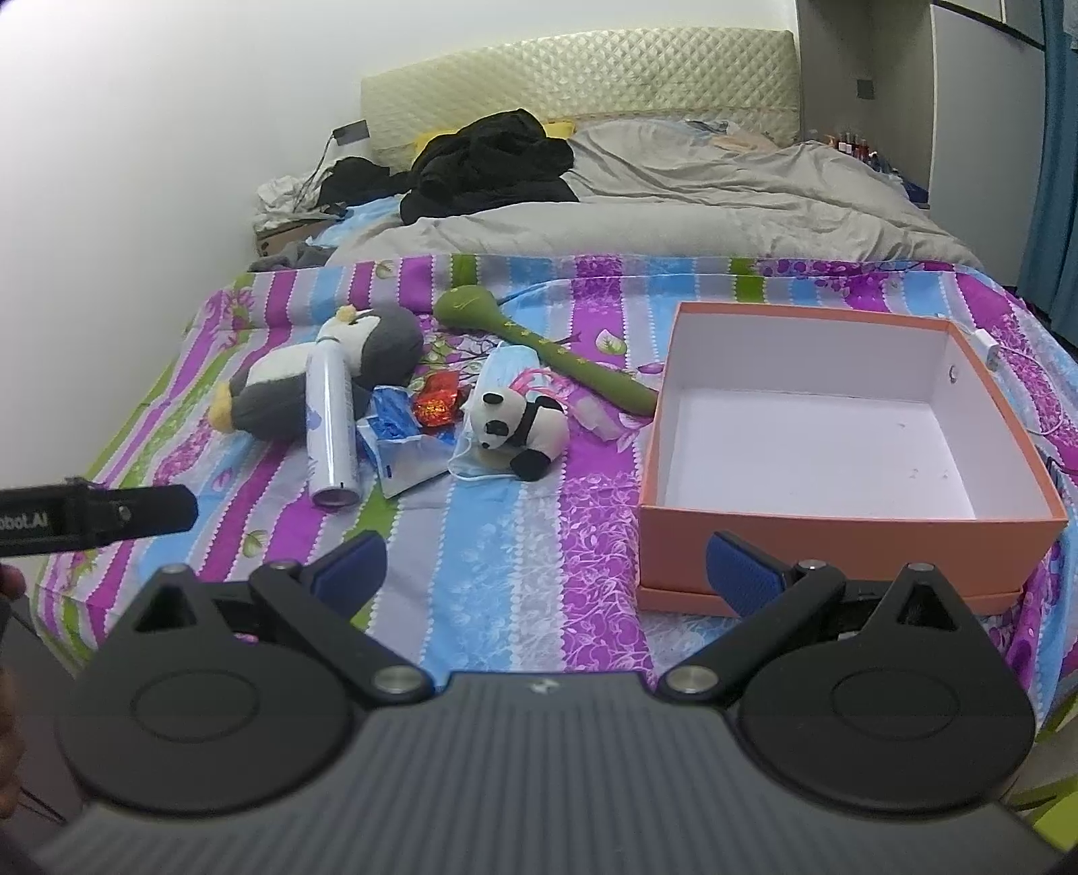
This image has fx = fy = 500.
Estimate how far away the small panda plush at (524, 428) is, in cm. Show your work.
Physical size ≈ 9.9 cm
Edge pixels: (482, 394), (557, 455)
Size in the image = √((557 − 482)² + (455 − 394)²) = 97 px
Depth = focal length × physical size ÷ size in the image = 500 × 9.9 ÷ 97 = 51.0 cm
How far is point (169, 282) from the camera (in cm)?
125.3
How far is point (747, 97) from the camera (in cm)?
157.7
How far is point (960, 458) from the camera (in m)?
0.391
